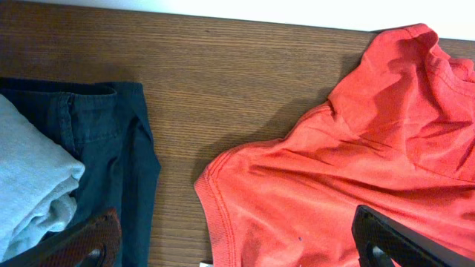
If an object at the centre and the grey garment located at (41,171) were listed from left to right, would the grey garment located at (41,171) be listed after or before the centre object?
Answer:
before
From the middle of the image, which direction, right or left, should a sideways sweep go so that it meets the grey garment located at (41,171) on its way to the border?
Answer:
left
